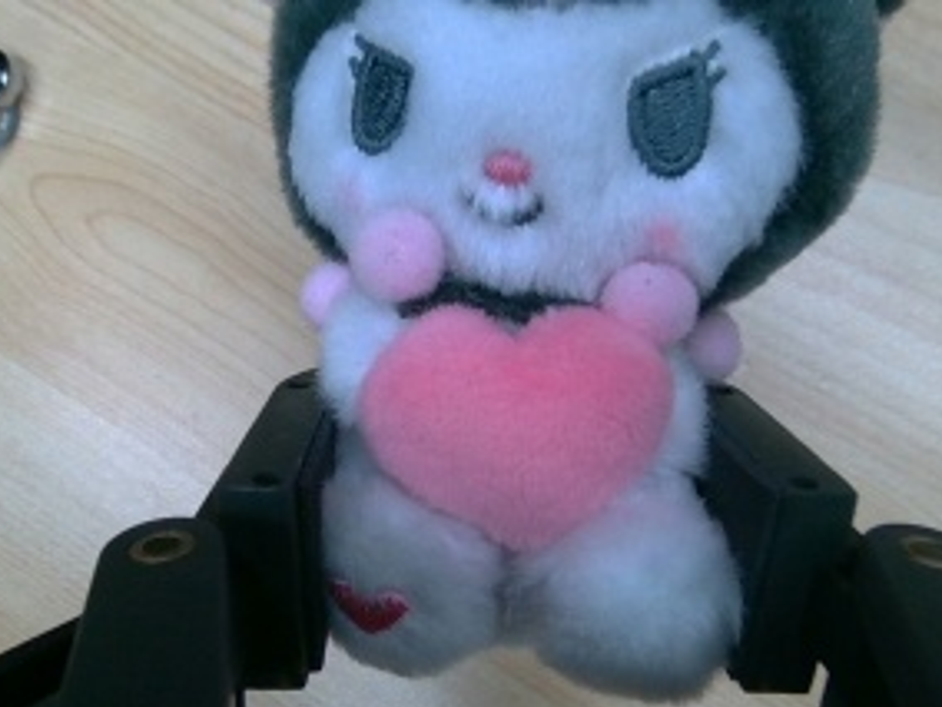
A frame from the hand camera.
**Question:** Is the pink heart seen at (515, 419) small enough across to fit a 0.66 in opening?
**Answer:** no

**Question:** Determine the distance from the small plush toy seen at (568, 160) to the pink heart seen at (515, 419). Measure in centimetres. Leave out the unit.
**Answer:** 2.5

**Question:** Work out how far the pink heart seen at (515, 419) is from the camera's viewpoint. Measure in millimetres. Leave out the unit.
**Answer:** 69

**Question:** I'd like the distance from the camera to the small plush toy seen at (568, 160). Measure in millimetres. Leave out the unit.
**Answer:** 68

